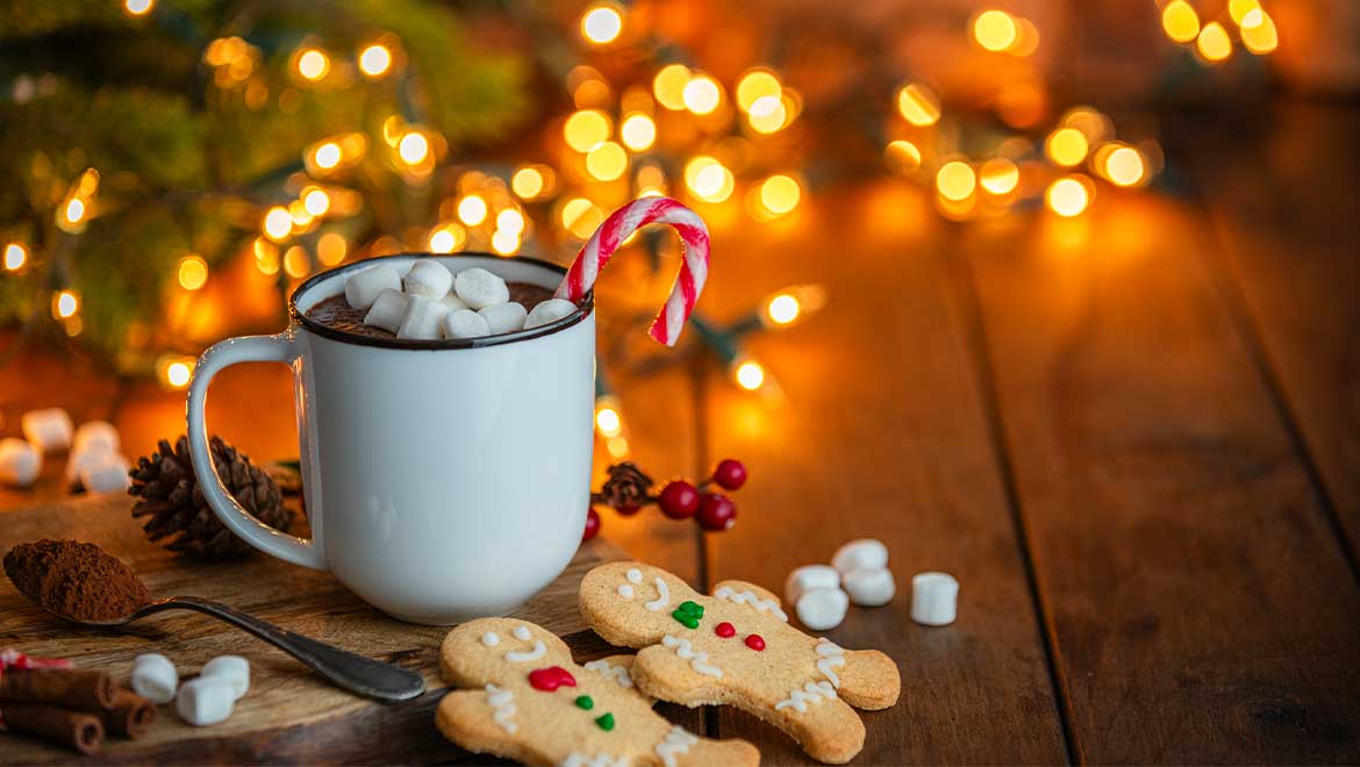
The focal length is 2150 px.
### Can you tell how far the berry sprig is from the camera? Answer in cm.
71.8 cm

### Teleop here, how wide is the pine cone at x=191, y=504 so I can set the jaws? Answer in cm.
5.2 cm

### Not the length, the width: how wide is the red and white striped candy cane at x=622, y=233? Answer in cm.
4.1 cm

